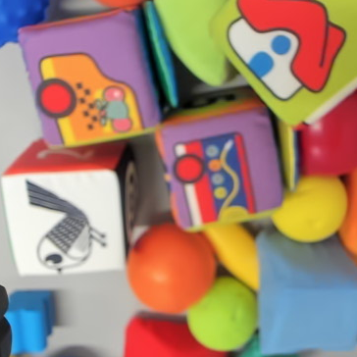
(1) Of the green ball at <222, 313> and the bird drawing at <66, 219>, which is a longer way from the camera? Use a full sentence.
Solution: Out of the green ball at <222, 313> and the bird drawing at <66, 219>, the one further from the camera is the green ball.
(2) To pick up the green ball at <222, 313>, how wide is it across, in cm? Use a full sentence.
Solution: The estimated width of the green ball at <222, 313> is 6.0 centimeters.
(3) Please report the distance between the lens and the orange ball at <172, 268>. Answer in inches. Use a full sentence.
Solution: The range from the camera to the orange ball at <172, 268> is 14.8 inches.
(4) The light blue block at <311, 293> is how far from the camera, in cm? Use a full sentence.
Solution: Along the camera's viewing axis, the light blue block at <311, 293> is 36.5 centimeters out.
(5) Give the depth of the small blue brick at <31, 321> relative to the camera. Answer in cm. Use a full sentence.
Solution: The camera is separated from the small blue brick at <31, 321> by 41.7 centimeters.
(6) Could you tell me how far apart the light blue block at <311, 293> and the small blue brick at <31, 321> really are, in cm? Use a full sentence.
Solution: Between the light blue block at <311, 293> and the small blue brick at <31, 321>, the distance is 23.2 centimeters.
